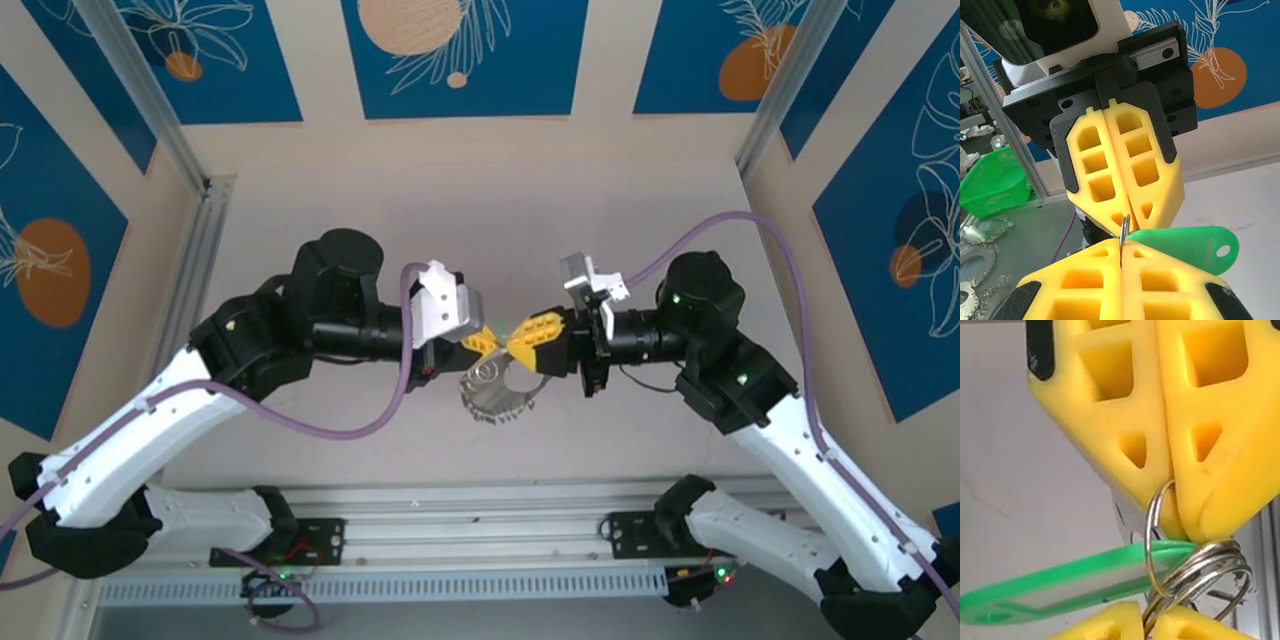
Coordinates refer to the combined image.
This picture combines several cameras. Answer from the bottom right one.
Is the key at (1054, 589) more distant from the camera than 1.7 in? Yep.
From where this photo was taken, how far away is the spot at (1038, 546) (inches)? 21.6 in.
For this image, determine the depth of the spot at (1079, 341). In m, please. 0.097 m.
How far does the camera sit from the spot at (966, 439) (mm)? 639 mm.
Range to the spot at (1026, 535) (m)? 0.556 m.
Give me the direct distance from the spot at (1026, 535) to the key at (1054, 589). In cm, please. 46.7 cm.
